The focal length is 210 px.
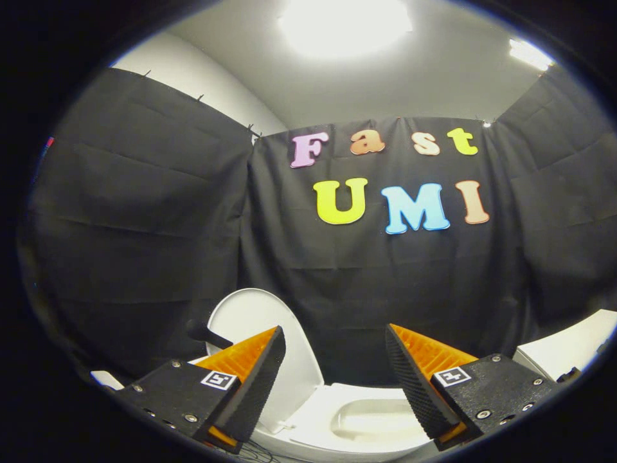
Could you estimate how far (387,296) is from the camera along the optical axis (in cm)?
100.1

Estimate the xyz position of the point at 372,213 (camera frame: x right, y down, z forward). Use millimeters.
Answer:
(351, -115, 1121)

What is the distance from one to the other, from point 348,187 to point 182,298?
1164mm

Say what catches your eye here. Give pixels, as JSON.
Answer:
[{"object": "white bowl", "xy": [364, 417]}]

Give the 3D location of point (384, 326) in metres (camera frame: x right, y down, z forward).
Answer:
(0.392, 0.588, 0.968)

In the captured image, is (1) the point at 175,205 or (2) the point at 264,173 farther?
(2) the point at 264,173

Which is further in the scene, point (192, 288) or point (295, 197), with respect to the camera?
point (295, 197)

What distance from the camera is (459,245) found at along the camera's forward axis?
3.058 feet

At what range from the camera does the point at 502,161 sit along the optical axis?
87.1cm

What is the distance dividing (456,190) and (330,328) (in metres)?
1.173

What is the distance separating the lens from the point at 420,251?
1000 millimetres

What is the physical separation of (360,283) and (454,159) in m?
1.058

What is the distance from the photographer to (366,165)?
47.12 inches

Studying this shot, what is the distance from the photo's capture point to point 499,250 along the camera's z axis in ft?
2.721

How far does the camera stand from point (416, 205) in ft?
3.456

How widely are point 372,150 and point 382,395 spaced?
4.689ft

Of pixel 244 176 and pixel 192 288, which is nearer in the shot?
pixel 192 288

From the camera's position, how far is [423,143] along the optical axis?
1.111m
